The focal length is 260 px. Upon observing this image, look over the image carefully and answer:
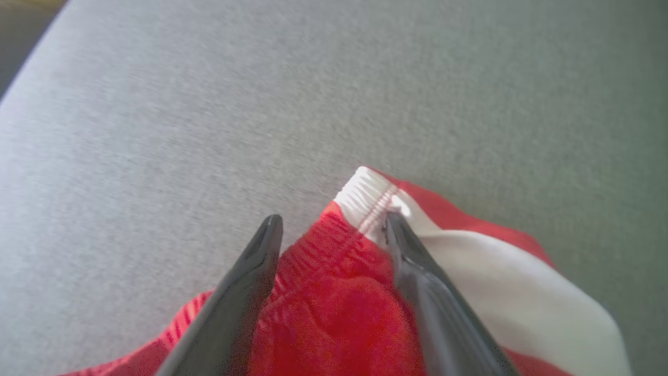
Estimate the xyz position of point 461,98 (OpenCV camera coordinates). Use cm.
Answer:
(6.1, -4.3, 12.6)

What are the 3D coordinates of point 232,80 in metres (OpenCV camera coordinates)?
(-0.052, -0.056, 0.137)

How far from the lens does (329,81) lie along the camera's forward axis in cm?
13.2

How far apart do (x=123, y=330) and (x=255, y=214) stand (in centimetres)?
7.5

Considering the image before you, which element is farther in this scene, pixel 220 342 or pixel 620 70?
pixel 620 70

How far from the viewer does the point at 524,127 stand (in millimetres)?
122

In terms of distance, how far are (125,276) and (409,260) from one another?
122 millimetres

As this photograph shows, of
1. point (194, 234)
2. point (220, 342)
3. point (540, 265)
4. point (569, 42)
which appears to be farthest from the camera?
point (569, 42)

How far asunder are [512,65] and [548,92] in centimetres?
2.2

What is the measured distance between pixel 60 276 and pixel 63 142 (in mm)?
75

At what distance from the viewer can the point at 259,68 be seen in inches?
5.44

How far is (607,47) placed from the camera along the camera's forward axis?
5.31 inches

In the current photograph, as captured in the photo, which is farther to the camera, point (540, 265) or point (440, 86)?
point (440, 86)

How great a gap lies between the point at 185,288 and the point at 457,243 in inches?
4.49

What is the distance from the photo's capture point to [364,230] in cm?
10.5

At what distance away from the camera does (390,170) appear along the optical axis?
11.7cm

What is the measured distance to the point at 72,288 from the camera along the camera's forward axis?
113 mm

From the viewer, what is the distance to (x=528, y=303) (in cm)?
9.1

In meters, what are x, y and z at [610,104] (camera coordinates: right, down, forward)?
(0.138, -0.042, 0.125)

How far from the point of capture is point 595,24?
139mm

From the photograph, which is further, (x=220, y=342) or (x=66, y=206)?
(x=66, y=206)

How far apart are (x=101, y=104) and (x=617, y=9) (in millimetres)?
300

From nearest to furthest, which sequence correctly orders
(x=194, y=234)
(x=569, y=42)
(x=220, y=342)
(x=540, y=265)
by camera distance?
(x=220, y=342)
(x=540, y=265)
(x=194, y=234)
(x=569, y=42)
